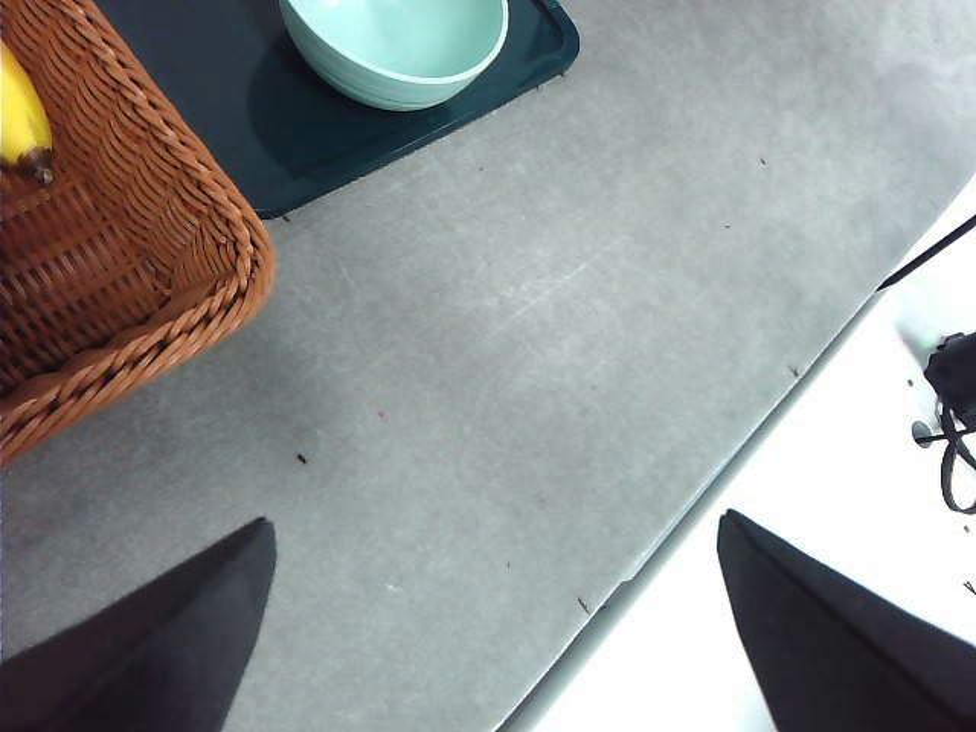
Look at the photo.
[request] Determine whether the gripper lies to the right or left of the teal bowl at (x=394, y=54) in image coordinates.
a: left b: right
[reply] b
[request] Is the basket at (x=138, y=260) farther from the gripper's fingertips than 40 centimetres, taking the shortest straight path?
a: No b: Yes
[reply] a
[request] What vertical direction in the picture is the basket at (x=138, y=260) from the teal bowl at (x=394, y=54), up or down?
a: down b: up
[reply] a
